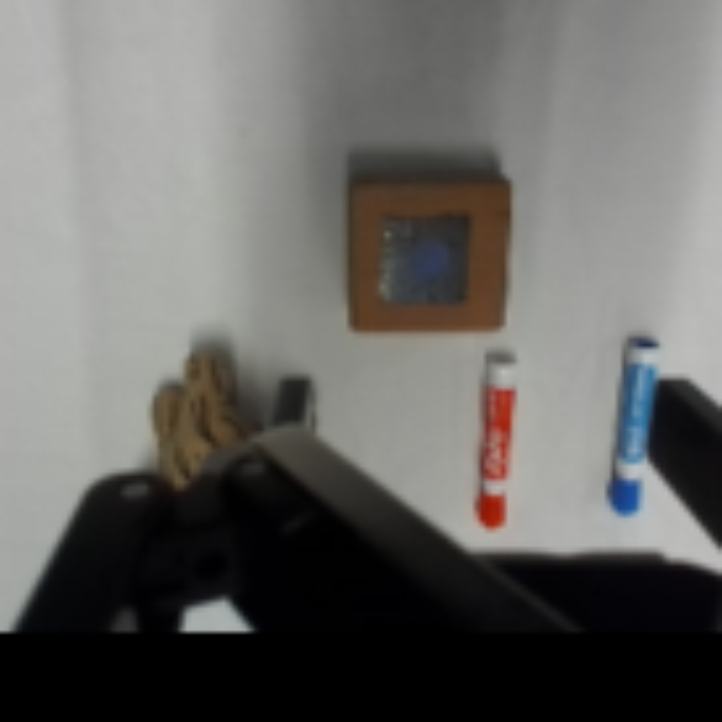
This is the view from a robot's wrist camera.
- How far is the blue marker at (629,424) from me, looking through this camera? Answer in centimeters. Reply in plain English.
- 42.8 cm, roughly.
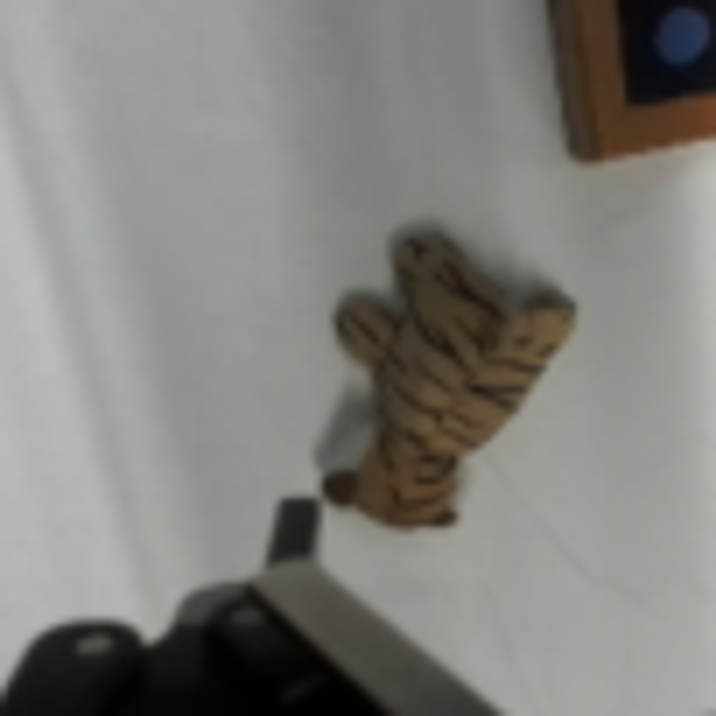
- How far is the surface at (305,80) from me, looking through this camera? Answer in centimeters. Reply in plain English.
- 41.2 cm, roughly.
